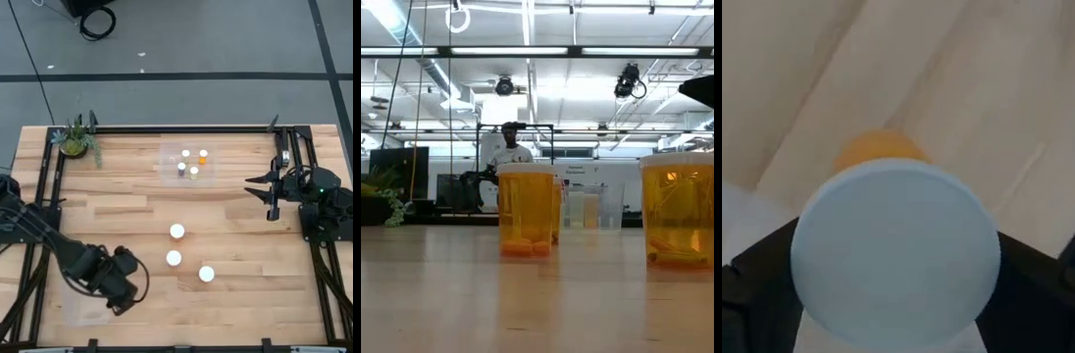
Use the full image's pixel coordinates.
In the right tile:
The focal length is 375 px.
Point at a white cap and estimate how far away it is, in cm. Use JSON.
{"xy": [895, 249], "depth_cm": 7.8}
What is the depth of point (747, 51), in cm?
20.7
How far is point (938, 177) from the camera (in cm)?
7.5
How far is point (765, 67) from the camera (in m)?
0.210
